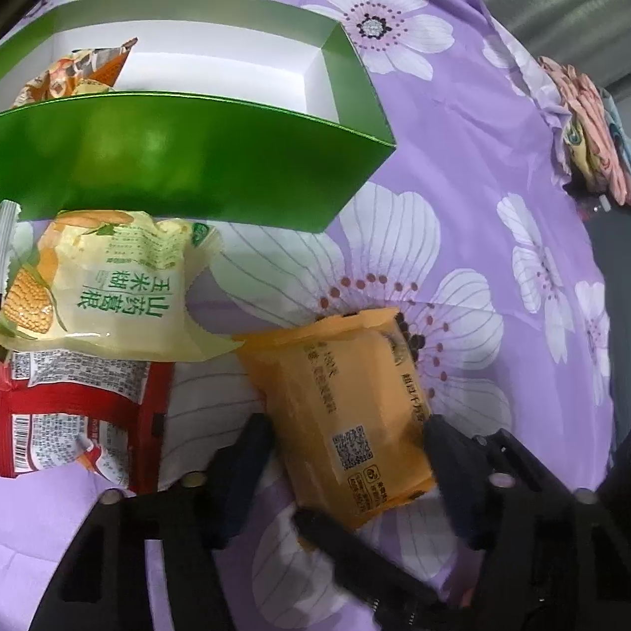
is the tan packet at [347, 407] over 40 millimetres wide Yes.
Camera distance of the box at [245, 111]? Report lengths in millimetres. 76 millimetres.
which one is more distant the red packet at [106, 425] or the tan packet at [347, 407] The tan packet.
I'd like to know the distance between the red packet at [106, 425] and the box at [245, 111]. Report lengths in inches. 4.4 inches.
